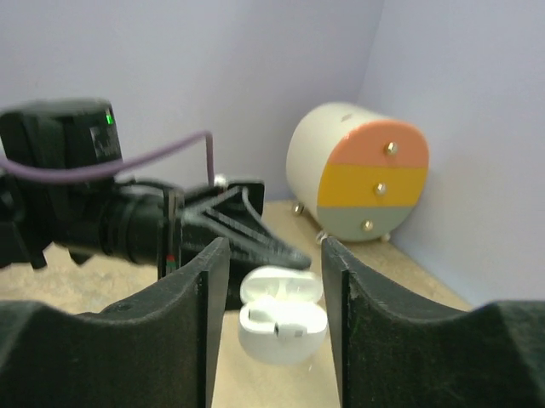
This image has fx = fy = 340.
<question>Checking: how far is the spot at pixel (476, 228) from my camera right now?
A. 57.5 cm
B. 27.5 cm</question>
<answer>A.</answer>
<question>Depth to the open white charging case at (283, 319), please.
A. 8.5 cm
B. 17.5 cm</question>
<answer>B.</answer>
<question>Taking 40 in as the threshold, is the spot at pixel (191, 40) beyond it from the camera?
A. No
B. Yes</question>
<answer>A.</answer>
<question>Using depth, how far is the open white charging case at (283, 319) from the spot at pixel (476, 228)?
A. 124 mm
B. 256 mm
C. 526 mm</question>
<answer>C.</answer>
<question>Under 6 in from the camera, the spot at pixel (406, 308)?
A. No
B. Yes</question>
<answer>B.</answer>
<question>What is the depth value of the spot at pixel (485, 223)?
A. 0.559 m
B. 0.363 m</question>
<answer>A.</answer>
